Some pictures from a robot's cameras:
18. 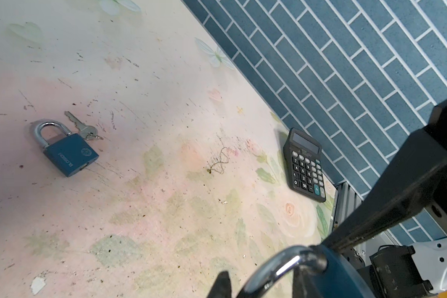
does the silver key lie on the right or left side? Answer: left
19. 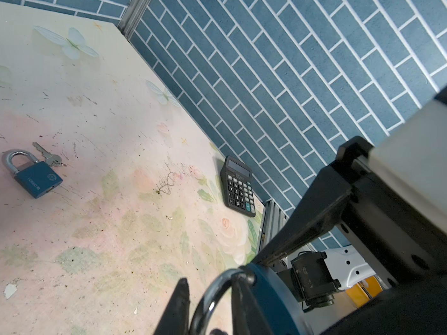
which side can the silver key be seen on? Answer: left
